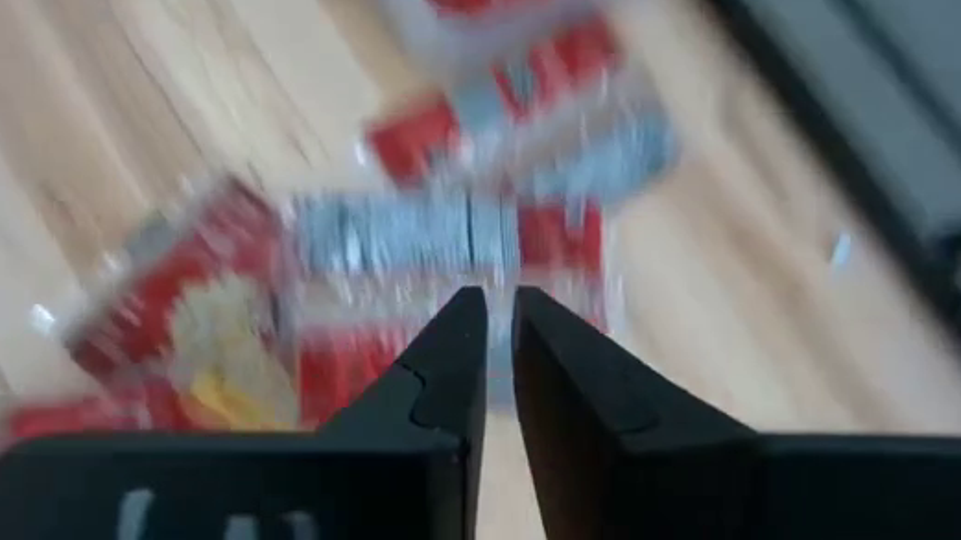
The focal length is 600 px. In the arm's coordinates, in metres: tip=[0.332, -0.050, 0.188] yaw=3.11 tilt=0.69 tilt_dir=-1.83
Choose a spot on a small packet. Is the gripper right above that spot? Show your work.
Small packet: at (399, 236)
Spot straight below the gripper: (388, 366)
Gap right in the image ≈ 0.002 m
Gap up in the image ≈ 0.063 m
Image right, in the arm's axes = (cos(yaw), sin(yaw)) = (cos(3.11), sin(3.11)) = (-1.000, 0.032)
Image up, in the arm's axes = (-sin(yaw), cos(yaw)) = (-0.032, -1.000)
Move = gap right × image right + gap up × image up = 0.002 × (-1.000, 0.032) + 0.063 × (-0.032, -1.000) = (-0.004, -0.063) m
New position = tip + move = (0.332, -0.050) + (-0.004, -0.063) = (0.328, -0.113) m
Distance to move = √((-0.004)² + (-0.063)²) = 0.063 m
Lined up (within 0.02 m)? 0.063 ≥ 0.02, so no
